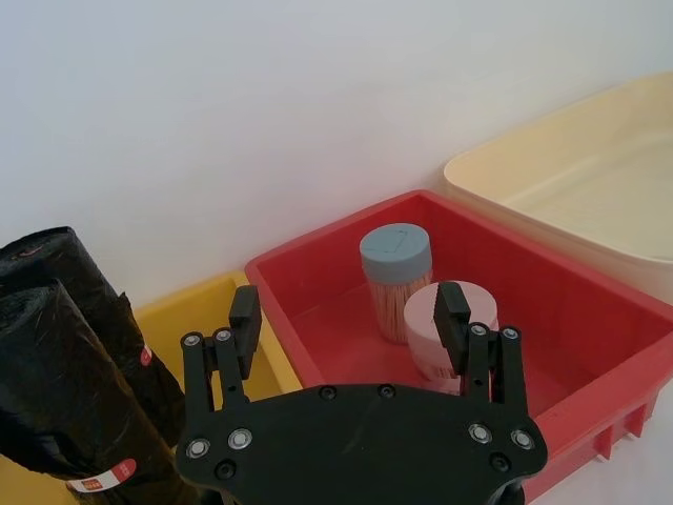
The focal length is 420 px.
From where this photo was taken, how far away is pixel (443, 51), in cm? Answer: It's about 39 centimeters away.
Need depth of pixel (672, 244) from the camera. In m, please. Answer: I'd say 0.36 meters.
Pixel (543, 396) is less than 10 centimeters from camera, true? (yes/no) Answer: No.
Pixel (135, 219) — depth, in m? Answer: Around 0.31 meters.
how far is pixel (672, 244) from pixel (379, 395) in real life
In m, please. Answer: I get 0.38 meters.
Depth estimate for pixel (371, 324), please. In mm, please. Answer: Roughly 361 millimeters.
